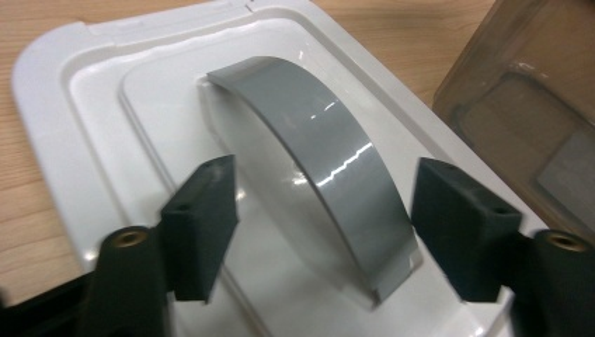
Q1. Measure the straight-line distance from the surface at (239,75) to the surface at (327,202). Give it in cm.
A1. About 6.0 centimetres.

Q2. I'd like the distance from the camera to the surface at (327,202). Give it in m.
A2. About 0.090 metres.

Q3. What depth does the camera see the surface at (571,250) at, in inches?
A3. About 2.4 inches.

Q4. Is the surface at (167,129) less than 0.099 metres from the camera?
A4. No.

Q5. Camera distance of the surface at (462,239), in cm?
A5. About 7.4 centimetres.

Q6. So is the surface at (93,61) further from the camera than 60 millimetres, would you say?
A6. Yes.

